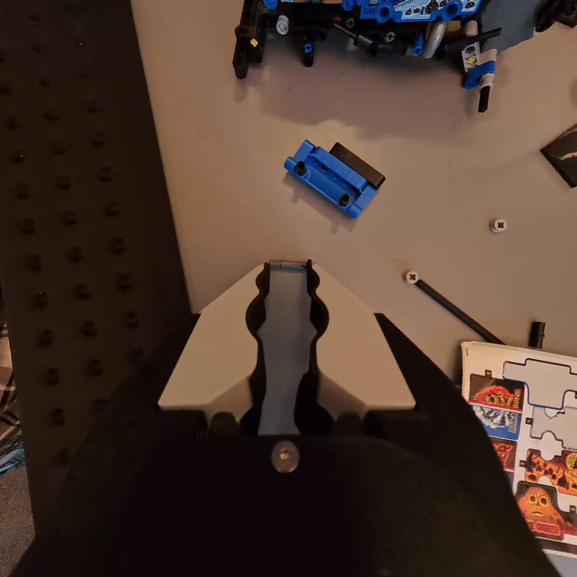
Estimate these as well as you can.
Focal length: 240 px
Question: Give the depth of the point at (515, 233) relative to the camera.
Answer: approx. 15.6 cm

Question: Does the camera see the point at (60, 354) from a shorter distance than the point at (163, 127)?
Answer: yes

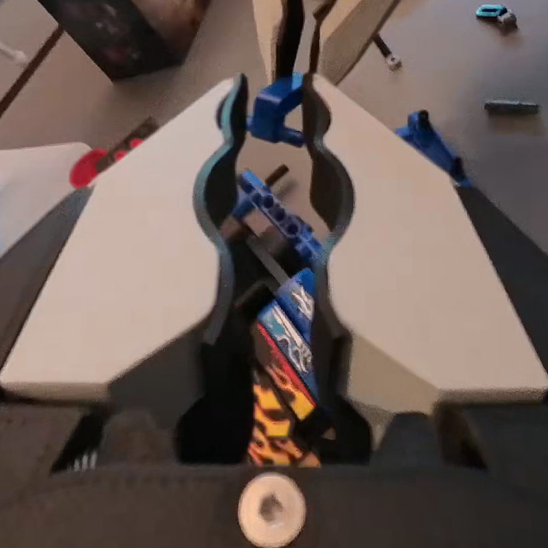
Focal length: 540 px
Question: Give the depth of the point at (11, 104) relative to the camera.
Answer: approx. 47.1 cm

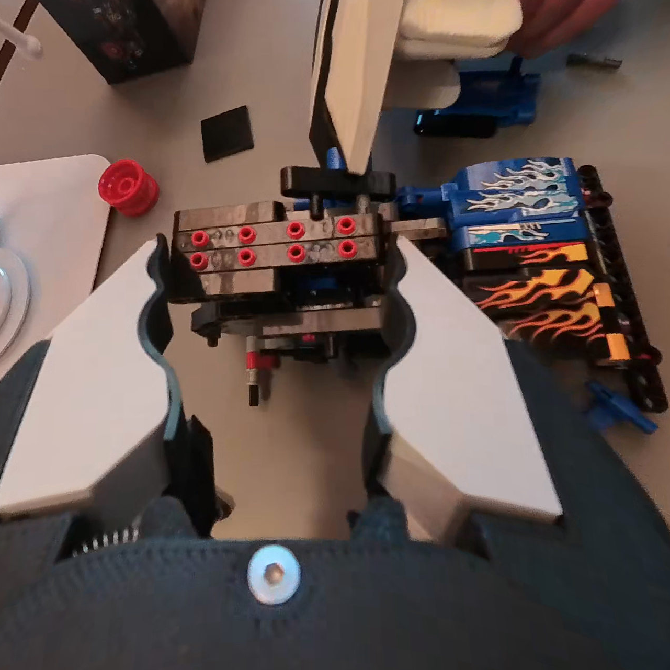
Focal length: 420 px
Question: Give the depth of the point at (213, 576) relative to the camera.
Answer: approx. 5.1 cm

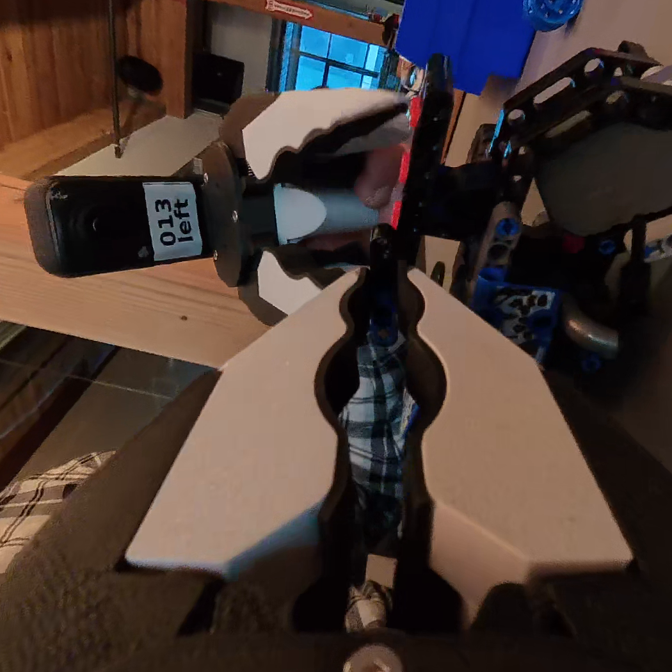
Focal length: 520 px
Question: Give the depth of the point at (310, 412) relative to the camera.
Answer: approx. 8.6 cm

